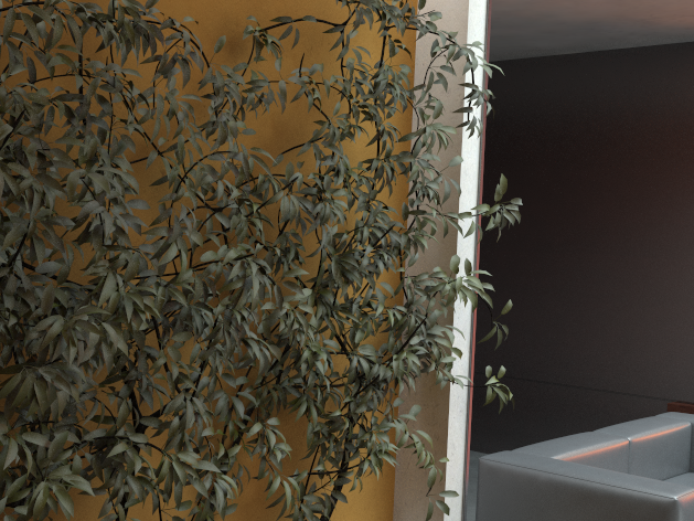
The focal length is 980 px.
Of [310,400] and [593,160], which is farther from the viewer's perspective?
[593,160]

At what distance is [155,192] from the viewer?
299cm

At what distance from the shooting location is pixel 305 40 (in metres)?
3.41

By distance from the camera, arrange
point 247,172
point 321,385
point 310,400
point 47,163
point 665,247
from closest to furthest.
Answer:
point 47,163 → point 247,172 → point 310,400 → point 321,385 → point 665,247

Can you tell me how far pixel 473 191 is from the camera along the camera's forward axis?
376 centimetres

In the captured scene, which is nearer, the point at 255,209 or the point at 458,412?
the point at 255,209

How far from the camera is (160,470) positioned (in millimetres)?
2542

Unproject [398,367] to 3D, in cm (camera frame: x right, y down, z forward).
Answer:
(17, 35, 320)

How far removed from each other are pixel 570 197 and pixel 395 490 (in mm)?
3652

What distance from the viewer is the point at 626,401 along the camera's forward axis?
21.8ft

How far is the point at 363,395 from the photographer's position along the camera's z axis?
3282 millimetres

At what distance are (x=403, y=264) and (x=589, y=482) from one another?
1136mm

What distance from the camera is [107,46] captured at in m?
2.69

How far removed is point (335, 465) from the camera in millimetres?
3302

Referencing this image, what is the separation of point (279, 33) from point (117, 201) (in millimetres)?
1018

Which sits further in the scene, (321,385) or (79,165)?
(321,385)

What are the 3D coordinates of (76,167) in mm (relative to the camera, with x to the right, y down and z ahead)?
(-685, -237, 2544)

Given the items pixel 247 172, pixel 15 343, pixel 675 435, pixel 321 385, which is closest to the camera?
pixel 15 343

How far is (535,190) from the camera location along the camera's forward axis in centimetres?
716

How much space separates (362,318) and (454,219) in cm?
49

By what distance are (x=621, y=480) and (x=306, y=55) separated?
2.02 meters

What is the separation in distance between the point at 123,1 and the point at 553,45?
15.1ft

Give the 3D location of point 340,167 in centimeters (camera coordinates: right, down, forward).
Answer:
(-2, -31, 322)
